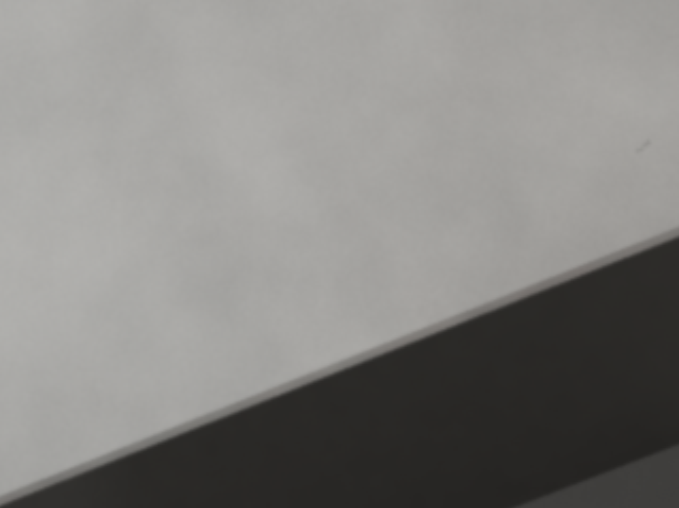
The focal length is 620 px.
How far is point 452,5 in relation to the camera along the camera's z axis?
16.6cm

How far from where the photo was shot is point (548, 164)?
0.527 feet

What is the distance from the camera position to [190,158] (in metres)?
0.148

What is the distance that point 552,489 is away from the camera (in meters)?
1.079

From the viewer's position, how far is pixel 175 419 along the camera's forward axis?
0.438ft

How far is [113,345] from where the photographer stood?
0.135 m

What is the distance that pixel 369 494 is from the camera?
1029mm
